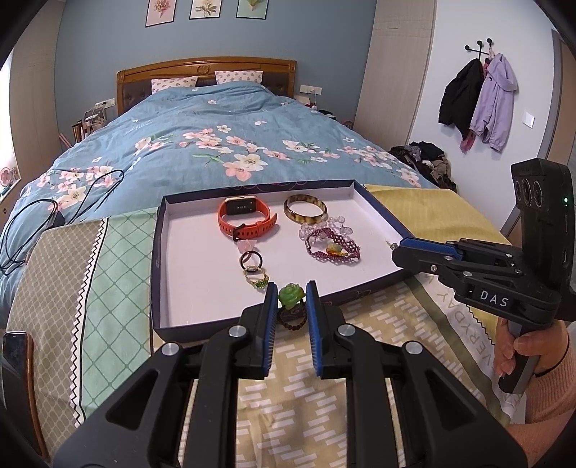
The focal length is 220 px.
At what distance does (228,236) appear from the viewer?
25.5cm

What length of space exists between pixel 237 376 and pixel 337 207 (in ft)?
0.998

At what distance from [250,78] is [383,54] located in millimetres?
1467

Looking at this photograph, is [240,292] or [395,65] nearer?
[240,292]

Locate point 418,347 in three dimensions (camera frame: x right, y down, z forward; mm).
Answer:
(44, 40, 59)

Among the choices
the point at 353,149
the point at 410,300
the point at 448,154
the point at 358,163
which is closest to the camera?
the point at 410,300

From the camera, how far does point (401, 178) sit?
724 millimetres

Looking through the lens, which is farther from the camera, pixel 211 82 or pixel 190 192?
pixel 211 82

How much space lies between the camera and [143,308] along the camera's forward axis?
0.166 meters

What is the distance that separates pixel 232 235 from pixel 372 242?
0.594ft

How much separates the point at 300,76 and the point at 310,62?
0.211 m

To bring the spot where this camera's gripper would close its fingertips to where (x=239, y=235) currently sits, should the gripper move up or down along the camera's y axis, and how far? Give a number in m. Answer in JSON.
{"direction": "up", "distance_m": 0.031}

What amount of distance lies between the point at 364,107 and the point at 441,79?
3.693ft

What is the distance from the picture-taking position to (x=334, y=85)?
2080 millimetres

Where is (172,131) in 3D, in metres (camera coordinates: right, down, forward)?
(-0.431, -0.367, 0.672)

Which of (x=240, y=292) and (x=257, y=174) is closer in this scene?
(x=240, y=292)

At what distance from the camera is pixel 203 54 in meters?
1.472

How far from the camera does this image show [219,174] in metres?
0.480

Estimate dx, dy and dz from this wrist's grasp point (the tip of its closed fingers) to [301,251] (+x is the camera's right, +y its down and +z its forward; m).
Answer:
(0.013, -0.013, 0.124)

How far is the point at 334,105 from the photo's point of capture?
2253mm

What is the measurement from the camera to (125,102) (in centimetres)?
138.3

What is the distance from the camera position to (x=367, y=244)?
280mm

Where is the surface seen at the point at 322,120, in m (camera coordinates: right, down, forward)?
(0.189, -0.669, 1.203)

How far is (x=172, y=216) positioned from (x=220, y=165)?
276mm

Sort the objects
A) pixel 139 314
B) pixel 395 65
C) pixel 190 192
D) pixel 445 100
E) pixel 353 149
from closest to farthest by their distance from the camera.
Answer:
pixel 139 314 < pixel 190 192 < pixel 353 149 < pixel 445 100 < pixel 395 65

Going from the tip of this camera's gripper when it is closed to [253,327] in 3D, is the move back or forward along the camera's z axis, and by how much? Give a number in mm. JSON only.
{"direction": "back", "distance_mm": 51}

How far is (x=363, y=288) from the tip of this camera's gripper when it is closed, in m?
0.097
